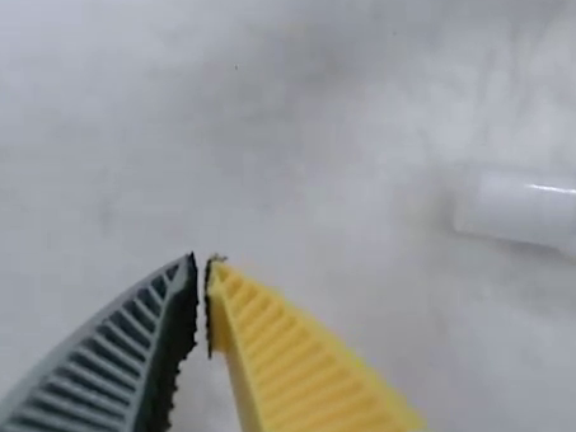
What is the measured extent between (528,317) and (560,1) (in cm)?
9.9

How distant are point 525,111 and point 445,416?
0.095 meters

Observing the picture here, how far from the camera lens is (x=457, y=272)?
0.178 metres

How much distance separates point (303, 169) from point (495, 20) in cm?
7.8

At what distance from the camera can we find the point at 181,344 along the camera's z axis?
0.119 meters

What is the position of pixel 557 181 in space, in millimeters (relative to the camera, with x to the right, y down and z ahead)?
(74, -10, 165)

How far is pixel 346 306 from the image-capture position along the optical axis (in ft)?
0.597

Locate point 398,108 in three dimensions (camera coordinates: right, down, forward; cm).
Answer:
(3.6, -3.5, 18.9)

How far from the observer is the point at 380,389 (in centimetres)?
9.7

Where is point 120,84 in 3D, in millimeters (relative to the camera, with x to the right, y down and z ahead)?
(-63, -49, 210)

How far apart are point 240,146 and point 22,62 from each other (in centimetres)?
10.0

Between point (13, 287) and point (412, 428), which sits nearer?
point (412, 428)

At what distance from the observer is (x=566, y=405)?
168 mm

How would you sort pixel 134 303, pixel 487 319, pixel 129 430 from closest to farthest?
pixel 129 430 → pixel 134 303 → pixel 487 319

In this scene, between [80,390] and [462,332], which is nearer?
[80,390]

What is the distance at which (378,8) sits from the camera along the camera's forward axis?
0.644 feet

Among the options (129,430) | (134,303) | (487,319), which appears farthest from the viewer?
(487,319)

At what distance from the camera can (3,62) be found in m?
0.222

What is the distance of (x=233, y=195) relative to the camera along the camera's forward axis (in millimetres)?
194

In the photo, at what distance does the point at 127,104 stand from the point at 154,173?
0.029 metres

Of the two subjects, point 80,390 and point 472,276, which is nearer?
point 80,390

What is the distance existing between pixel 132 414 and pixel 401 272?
0.362 feet

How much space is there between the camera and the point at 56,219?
205 mm
